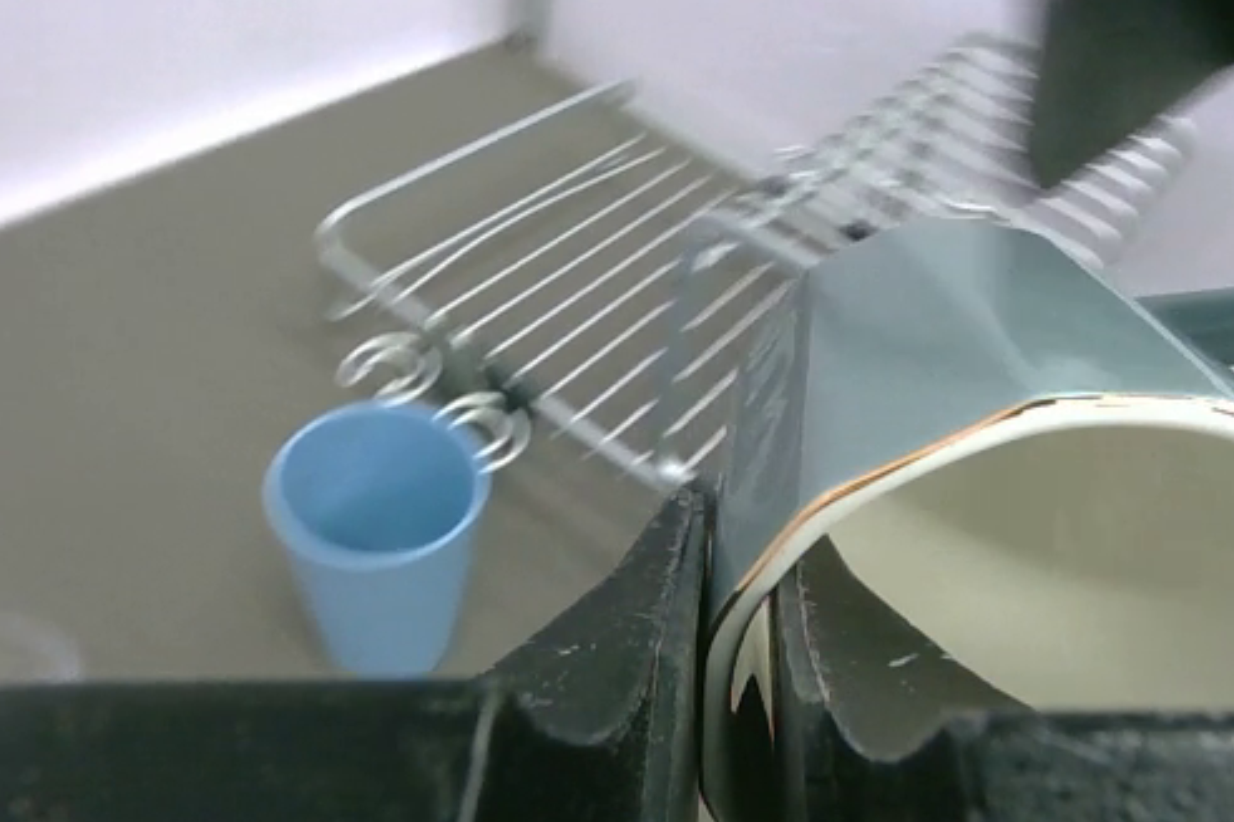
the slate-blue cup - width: 3.4 inches
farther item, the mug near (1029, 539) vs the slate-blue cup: the slate-blue cup
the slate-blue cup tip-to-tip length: 4.8 inches
